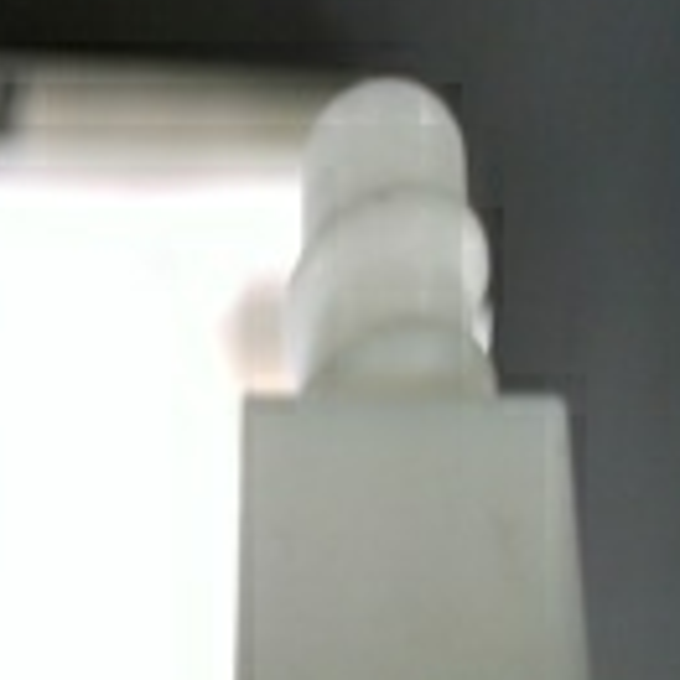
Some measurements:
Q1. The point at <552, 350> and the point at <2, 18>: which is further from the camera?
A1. That's the point at <552, 350>.

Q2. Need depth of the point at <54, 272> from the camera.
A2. Looks like 17.6 centimeters.

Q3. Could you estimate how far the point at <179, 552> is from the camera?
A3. The depth is 19.5 centimeters.

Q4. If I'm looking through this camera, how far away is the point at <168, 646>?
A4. Close to 20.0 centimeters.

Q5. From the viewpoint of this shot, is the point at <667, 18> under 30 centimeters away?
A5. Yes.

